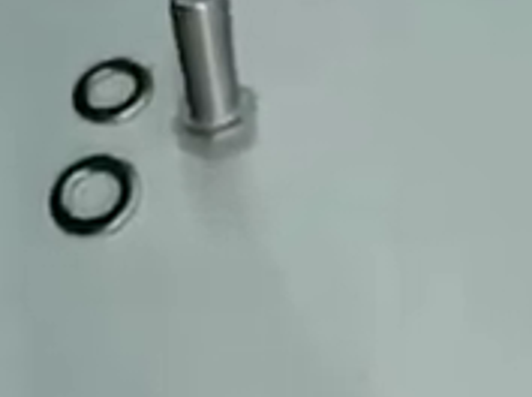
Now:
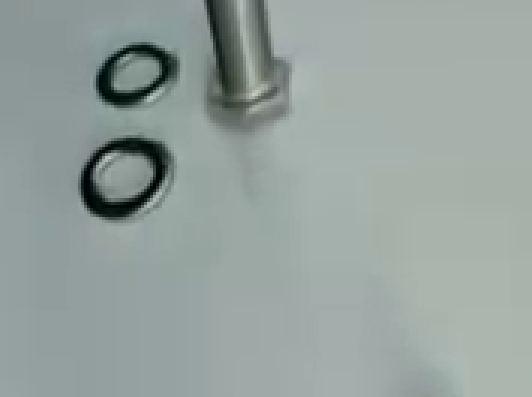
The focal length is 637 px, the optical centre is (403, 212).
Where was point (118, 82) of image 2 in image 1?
[93, 97]
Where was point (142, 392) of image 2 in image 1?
out of view
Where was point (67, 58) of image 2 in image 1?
[47, 67]
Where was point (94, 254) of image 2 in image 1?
[61, 270]
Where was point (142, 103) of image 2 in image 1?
[115, 120]
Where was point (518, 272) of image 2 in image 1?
[466, 316]
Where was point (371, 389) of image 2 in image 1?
out of view
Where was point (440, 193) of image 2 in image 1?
[396, 232]
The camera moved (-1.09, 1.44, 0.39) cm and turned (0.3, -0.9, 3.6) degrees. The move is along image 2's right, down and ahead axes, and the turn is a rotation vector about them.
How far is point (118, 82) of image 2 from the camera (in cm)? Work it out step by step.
Match in image 1: (93, 97)
Lens distortion: too large to triangulate
Estimated depth ≈ 23.4 cm
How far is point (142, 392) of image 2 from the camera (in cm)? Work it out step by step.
Match in image 1: out of view, so can't triangulate
Estimated depth ≈ 16.9 cm
